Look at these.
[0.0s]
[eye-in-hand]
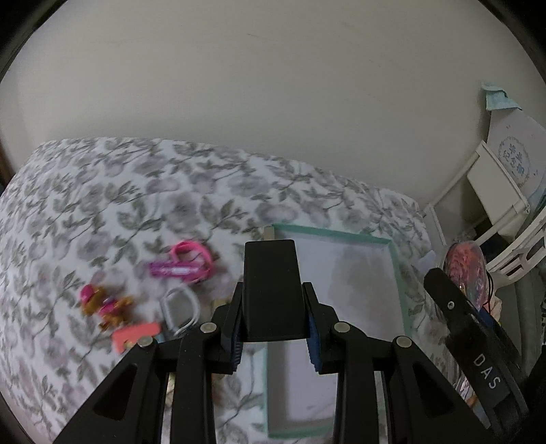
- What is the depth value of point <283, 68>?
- 29 cm
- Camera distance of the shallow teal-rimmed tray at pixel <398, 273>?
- 32 cm
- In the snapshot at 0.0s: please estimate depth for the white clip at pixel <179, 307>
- 24 cm
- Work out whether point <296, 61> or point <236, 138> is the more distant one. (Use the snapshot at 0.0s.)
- point <236, 138>
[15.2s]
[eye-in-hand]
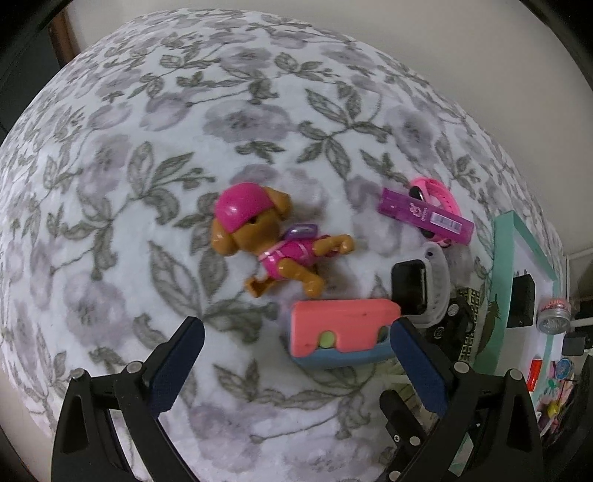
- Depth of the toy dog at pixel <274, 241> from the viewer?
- 12 cm
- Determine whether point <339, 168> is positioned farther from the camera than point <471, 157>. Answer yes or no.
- no
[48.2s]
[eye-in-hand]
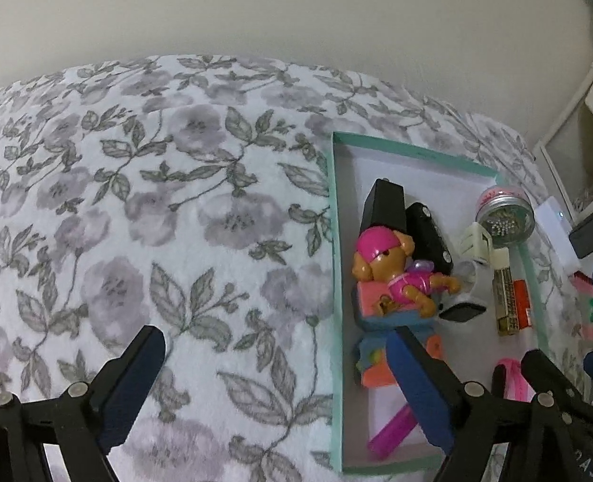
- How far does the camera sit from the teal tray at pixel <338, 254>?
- 21 cm
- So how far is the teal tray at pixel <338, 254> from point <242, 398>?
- 12 cm
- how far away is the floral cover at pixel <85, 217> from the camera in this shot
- 23 cm
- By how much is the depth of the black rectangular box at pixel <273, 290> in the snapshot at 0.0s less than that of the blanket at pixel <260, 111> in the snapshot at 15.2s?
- 7 cm
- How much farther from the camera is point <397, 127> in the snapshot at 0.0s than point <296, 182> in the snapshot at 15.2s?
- 20 cm
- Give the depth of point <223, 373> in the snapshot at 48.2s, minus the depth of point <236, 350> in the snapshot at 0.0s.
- 12 cm
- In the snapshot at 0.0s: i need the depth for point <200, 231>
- 31 cm
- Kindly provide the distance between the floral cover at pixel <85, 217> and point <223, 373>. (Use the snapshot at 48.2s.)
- 20 cm
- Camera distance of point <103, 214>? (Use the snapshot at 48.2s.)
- 23 cm
